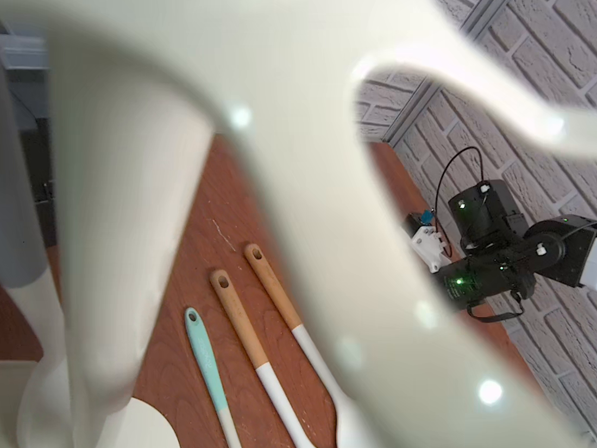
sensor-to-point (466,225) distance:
17.9 inches
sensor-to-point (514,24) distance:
25.7 inches
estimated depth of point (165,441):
13.7 inches
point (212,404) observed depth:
15.1 inches
